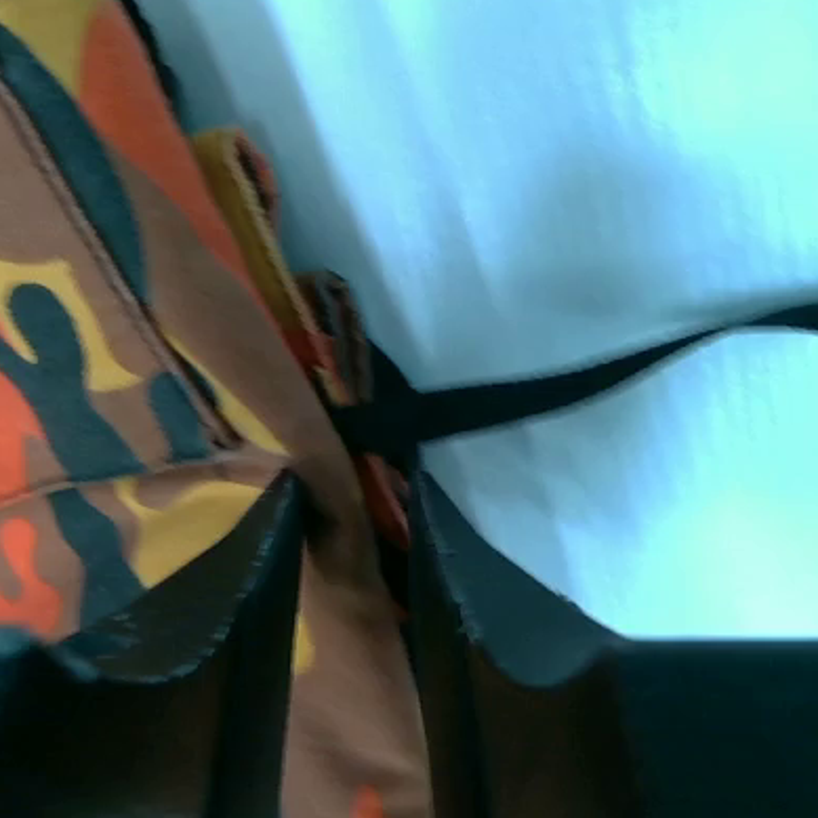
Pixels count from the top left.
To grab the black drawstring seen at (577, 387), should the gripper head right or left in the camera's view?
Answer:
Right.
Which edge of the image, right or left, is the gripper closer to than the black drawstring seen at (577, 387) is?
Answer:
Left.
